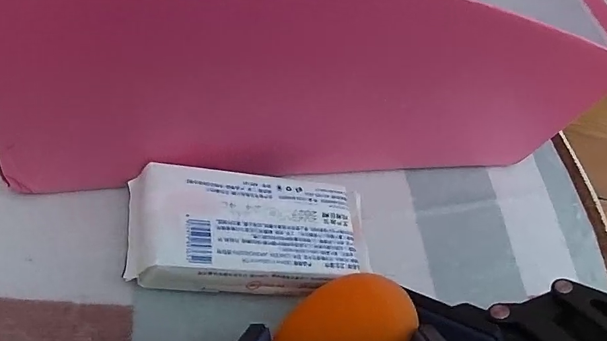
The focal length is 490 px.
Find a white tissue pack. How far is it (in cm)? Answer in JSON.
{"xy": [202, 228], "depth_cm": 16.3}
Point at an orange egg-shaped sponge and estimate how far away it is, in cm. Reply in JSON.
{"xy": [349, 333], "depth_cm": 14.1}
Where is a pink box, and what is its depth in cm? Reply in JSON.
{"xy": [125, 49], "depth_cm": 11.7}
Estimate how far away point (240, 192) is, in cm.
17.6
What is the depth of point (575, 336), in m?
0.157
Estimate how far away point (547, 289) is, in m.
0.265
